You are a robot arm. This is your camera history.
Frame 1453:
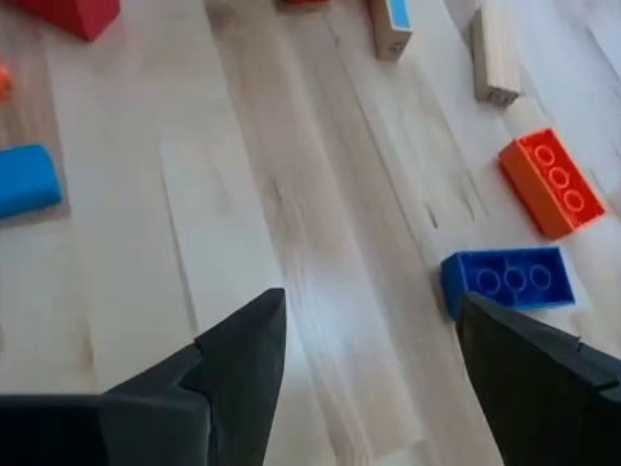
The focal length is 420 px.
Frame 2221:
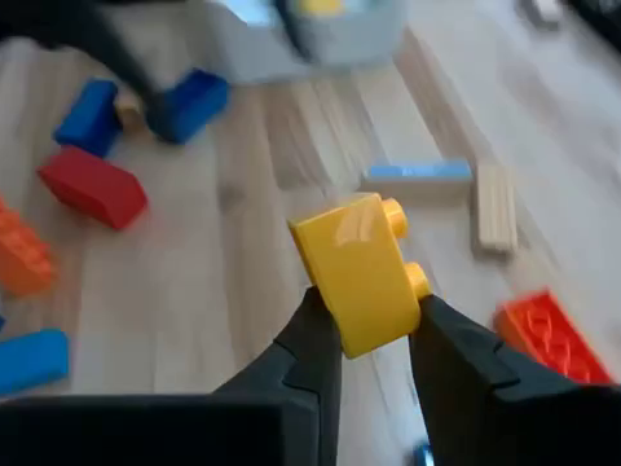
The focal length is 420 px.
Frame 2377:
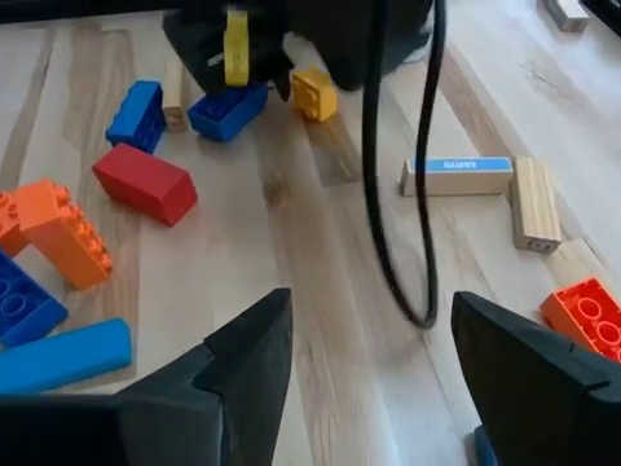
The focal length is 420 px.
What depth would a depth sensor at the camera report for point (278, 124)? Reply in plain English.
It's about 35.5 cm away.
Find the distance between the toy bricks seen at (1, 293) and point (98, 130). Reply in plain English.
Just about 15.9 cm.
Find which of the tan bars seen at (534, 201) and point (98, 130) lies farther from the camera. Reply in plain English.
That's point (98, 130).
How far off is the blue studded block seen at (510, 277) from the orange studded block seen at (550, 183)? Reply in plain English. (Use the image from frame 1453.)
Approximately 7.1 cm.
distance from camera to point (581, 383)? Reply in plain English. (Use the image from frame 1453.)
5.8 cm, roughly.
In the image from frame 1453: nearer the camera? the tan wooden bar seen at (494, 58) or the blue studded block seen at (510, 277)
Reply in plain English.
The blue studded block is the nearer one.
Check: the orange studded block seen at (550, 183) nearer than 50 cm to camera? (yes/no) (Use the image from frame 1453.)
Yes.
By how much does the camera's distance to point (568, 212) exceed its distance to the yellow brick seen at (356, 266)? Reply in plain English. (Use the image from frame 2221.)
20.5 cm.
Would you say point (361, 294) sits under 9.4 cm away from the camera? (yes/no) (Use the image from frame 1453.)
No.
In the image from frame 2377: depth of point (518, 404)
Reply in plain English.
That's 7.2 cm.
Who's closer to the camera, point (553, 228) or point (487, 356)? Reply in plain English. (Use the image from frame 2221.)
That would be point (487, 356).
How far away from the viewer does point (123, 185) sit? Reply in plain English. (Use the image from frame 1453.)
Roughly 21.1 cm from the viewpoint.
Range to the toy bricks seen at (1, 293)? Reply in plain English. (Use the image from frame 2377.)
25.1 cm from the camera.
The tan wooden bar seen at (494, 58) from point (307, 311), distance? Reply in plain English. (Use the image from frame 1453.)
The distance is about 21.1 cm.
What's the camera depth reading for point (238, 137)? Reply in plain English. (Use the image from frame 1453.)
Around 23.3 cm.
